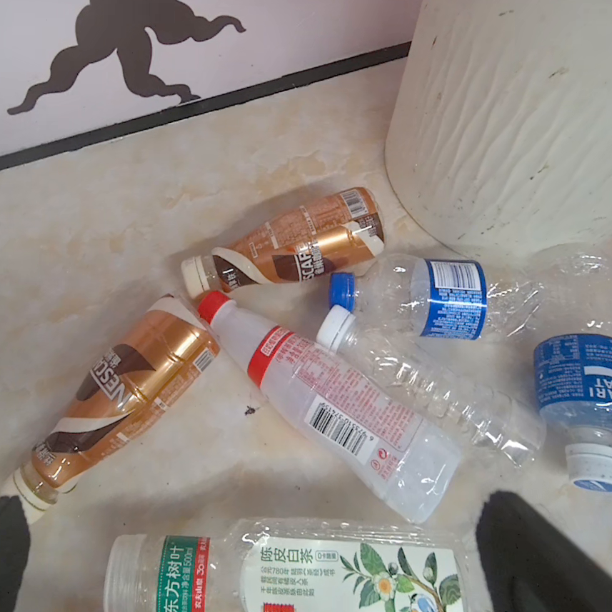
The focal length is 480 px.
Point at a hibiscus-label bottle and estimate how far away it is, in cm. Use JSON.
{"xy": [305, 588], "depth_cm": 26.2}
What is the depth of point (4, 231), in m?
0.435
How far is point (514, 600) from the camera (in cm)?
8.4
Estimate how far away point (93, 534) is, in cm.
32.0
